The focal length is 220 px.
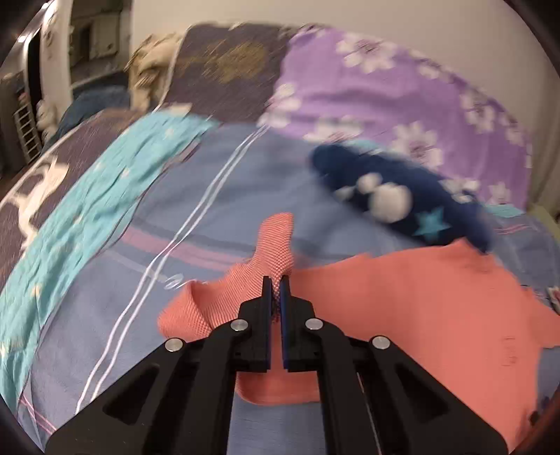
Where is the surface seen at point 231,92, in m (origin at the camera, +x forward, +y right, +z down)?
(0.715, -0.183, -0.538)

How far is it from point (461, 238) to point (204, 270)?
1.217 feet

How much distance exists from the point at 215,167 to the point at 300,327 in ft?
1.19

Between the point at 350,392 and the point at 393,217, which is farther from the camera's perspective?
the point at 393,217

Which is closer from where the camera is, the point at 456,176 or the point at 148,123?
the point at 148,123

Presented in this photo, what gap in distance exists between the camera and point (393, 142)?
679 millimetres

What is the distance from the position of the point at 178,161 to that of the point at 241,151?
0.441ft

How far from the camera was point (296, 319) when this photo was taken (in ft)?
0.27

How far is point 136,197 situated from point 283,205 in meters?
0.25

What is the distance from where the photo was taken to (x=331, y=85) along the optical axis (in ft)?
2.18

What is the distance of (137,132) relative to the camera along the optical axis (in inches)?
14.65

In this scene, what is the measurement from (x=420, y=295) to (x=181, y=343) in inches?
10.08

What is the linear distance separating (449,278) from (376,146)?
581 millimetres

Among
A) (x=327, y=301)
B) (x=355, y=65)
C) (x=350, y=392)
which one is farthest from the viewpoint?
(x=355, y=65)

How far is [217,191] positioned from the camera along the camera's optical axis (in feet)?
1.16

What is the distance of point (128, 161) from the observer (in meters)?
0.33

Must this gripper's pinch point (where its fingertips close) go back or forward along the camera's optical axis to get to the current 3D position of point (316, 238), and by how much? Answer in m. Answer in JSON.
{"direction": "forward", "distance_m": 0.137}

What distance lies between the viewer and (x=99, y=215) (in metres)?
0.27

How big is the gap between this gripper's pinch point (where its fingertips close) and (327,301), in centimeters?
8.7

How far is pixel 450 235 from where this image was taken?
255 millimetres

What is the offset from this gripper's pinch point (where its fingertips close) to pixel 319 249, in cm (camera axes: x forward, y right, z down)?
(12.7, 5.0, -0.9)

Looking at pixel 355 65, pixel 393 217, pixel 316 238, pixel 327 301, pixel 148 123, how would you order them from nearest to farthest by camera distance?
pixel 327 301, pixel 316 238, pixel 393 217, pixel 148 123, pixel 355 65

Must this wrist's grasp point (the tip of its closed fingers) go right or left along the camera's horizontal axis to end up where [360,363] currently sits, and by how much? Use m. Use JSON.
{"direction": "right", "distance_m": 0.030}

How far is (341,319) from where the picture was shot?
182 millimetres

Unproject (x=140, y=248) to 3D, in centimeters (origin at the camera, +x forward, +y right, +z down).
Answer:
(25.9, -19.4, 2.9)

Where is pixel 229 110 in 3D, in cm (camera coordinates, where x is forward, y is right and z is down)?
(72.2, -18.7, -45.0)

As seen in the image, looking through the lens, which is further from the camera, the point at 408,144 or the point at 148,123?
the point at 408,144
